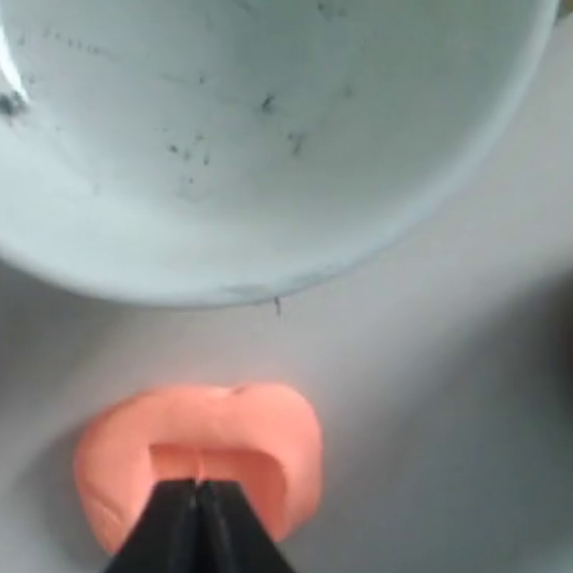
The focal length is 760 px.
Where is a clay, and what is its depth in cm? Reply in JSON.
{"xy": [111, 470], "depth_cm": 17.8}
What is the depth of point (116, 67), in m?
0.171
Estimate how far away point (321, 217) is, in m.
0.147
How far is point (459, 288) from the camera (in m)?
0.193
